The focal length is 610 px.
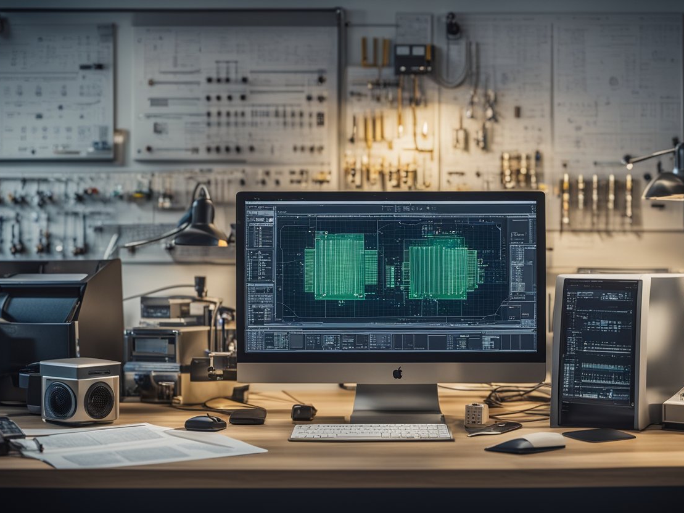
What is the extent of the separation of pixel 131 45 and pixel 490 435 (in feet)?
6.59

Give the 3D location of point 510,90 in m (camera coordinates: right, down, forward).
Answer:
(0.67, -0.66, 2.42)

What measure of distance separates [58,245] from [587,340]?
1987 millimetres

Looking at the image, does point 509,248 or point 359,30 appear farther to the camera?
point 359,30

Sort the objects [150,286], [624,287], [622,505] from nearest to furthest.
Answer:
1. [624,287]
2. [622,505]
3. [150,286]

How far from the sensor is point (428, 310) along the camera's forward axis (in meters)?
1.67

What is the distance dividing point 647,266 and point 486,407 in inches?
45.9

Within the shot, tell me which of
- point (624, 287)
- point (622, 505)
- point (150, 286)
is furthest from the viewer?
point (150, 286)

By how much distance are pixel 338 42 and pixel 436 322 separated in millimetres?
1301

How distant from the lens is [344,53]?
2.44m

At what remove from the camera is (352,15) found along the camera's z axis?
2.43 m

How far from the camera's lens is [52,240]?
2460 millimetres

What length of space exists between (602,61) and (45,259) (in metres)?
2.35

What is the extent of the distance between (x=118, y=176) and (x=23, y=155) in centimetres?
39

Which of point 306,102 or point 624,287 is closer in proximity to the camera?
point 624,287

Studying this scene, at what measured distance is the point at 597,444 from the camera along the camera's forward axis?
141cm

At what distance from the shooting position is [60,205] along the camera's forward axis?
2.47 metres

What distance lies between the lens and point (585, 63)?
7.93ft

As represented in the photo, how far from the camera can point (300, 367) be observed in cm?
166

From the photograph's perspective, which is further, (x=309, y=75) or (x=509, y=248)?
(x=309, y=75)

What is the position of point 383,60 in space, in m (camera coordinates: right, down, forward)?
(0.16, -0.77, 2.42)

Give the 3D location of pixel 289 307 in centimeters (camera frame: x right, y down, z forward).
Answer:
(-14, 14, 169)

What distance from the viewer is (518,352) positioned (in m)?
1.66
